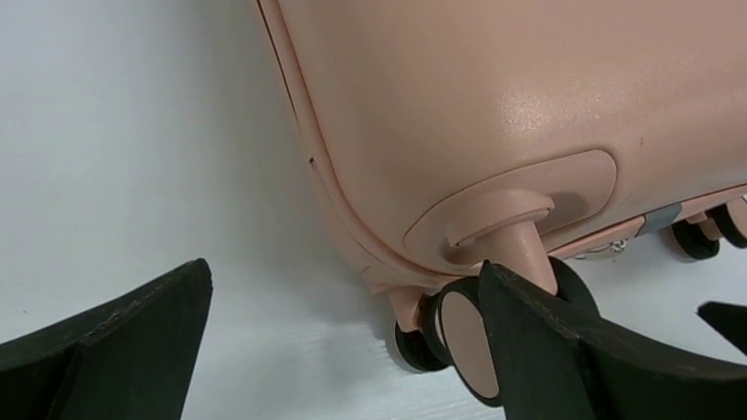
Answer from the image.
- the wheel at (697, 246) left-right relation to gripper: right
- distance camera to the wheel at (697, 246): 45 cm
